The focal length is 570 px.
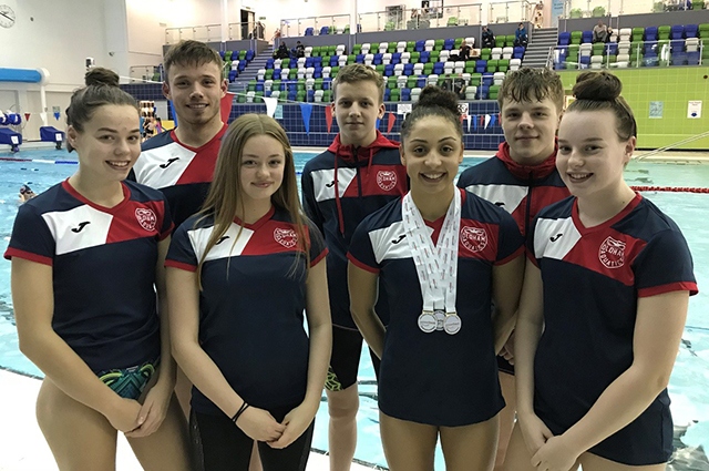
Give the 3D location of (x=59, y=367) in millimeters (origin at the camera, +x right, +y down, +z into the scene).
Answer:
(-778, 348, 1512)

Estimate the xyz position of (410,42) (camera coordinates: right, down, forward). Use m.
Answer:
(2.03, -7.01, 20.84)

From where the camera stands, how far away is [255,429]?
1596 mm

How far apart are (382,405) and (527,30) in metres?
20.0

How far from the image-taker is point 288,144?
5.77 feet

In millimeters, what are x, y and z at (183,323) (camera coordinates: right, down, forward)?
(-483, 247, 1618)

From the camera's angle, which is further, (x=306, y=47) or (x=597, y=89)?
(x=306, y=47)

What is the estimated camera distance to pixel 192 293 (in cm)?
163

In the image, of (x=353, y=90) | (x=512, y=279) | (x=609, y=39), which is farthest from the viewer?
(x=609, y=39)

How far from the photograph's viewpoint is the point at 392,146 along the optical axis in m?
2.33

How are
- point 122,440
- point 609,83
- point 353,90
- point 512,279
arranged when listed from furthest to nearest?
point 122,440
point 353,90
point 512,279
point 609,83

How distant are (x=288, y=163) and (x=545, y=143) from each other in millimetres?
904

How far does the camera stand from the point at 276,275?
5.40ft

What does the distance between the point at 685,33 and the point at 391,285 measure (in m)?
18.7

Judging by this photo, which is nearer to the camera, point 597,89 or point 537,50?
point 597,89

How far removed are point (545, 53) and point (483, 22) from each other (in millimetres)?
4033

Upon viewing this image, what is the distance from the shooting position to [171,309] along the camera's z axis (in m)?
1.63

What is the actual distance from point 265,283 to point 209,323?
0.20 m

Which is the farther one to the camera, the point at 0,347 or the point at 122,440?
the point at 0,347

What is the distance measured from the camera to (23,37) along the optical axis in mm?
21516

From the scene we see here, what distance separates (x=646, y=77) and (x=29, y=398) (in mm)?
16575

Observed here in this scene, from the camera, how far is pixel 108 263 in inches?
62.6

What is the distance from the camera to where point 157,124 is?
1484 centimetres
